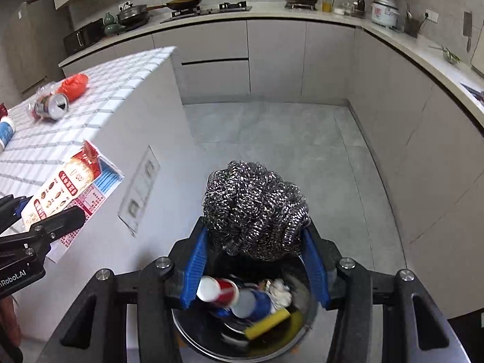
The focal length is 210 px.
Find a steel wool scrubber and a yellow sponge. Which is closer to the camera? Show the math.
Steel wool scrubber: pixel (255, 206), depth ≈ 10.3 cm
Yellow sponge: pixel (269, 321), depth ≈ 34.1 cm
Depths: 10.3 < 34.1
Closer to the camera: steel wool scrubber
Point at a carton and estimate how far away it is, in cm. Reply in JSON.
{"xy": [76, 182], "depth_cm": 13.3}
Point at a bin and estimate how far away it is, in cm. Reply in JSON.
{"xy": [203, 347], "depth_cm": 22.6}
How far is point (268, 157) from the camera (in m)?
1.394
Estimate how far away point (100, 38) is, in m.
1.521
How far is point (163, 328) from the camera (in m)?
0.043
